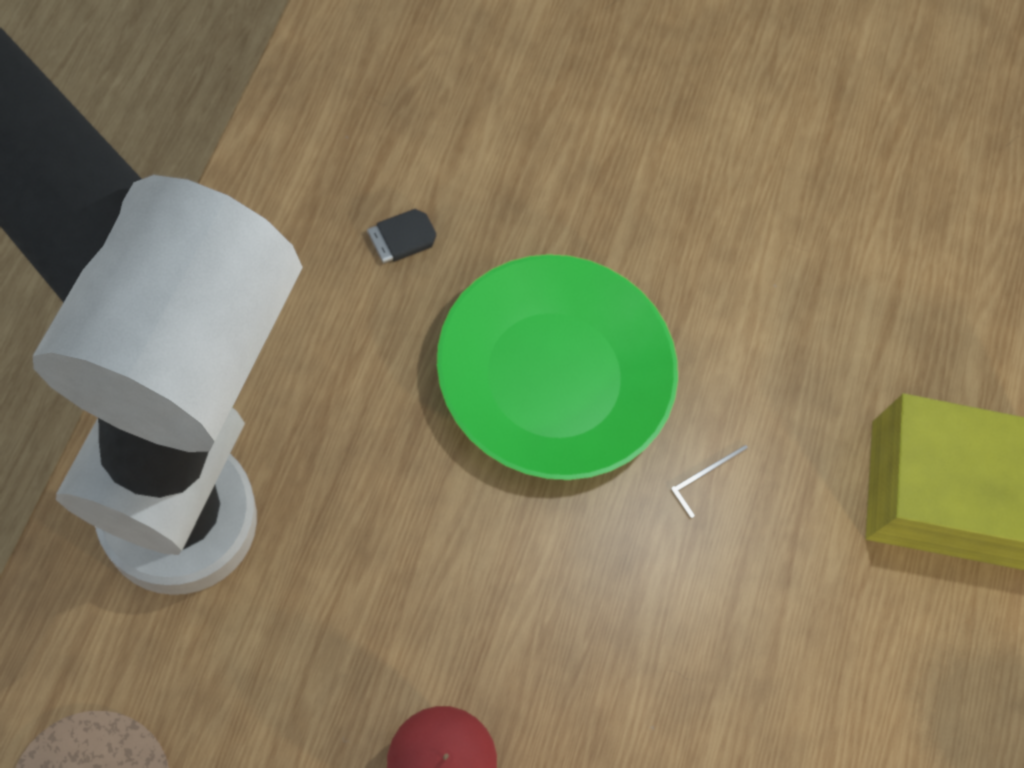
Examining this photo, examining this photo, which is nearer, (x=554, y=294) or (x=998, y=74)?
(x=554, y=294)

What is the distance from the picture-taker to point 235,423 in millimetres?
722

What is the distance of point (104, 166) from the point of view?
1.683 feet

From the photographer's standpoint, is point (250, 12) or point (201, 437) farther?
point (250, 12)

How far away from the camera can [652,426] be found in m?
0.87

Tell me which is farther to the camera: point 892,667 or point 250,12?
point 250,12

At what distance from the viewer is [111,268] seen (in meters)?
0.47

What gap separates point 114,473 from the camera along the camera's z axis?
2.154 feet

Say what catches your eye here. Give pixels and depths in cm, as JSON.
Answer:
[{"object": "hex key", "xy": [701, 474], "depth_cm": 88.5}]

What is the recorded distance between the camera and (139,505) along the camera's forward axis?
675mm

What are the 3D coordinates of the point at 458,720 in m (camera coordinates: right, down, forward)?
(-0.031, 0.198, 0.757)

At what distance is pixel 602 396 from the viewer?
2.943 ft

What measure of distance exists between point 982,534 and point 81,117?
0.61 metres

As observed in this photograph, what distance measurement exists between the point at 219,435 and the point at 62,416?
1.16m

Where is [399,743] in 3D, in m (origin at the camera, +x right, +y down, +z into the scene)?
(-0.066, 0.210, 0.753)

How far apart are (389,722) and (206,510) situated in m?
0.18

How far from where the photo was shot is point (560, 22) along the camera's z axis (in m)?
1.02

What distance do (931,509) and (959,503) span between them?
0.066 ft
